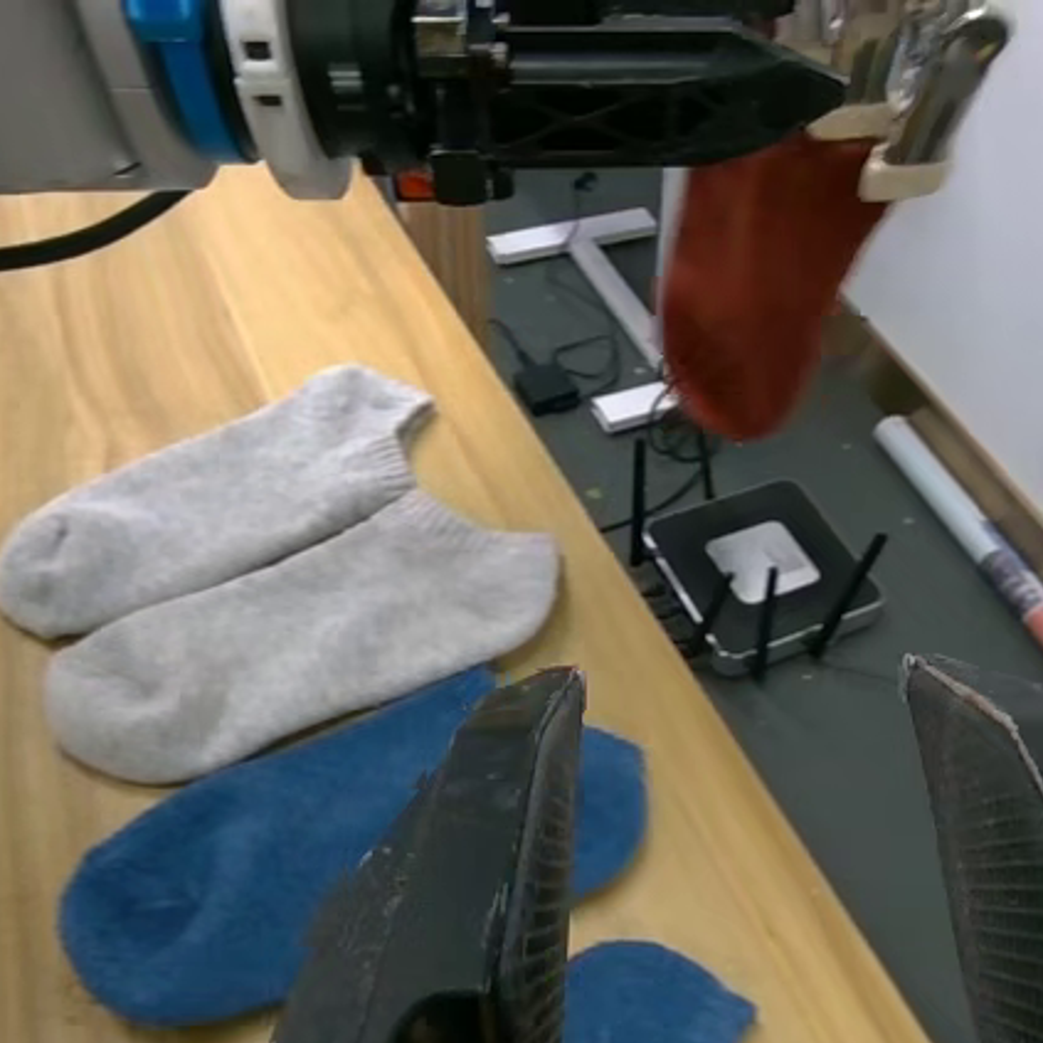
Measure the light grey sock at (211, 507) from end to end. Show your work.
Actual size: about 18.7 cm
Edges: (1, 607), (429, 406)
Size in the image = sqrt((429 - 1)^2 + (607 - 406)^2) = 473 px
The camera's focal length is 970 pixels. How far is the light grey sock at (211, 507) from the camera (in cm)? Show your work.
Depth = focal length * actual size / size in the image = 970 * 18.7 / 473 = 38.3 cm
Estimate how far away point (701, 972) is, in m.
0.293
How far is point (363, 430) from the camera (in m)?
0.428
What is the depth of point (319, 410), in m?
0.430
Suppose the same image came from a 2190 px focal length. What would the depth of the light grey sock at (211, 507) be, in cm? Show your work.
Depth = focal length * actual size / size in the image = 2190 * 18.7 / 473 = 86.6 cm
